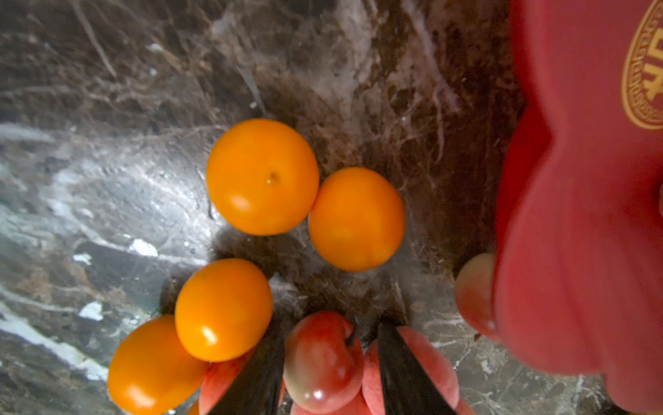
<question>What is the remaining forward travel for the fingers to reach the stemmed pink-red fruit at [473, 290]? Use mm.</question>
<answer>13 mm</answer>
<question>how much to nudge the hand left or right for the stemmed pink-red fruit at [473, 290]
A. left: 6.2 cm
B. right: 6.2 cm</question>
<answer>B. right: 6.2 cm</answer>
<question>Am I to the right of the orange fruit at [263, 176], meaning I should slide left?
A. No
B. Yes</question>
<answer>B. Yes</answer>
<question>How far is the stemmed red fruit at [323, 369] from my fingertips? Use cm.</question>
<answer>1.2 cm</answer>
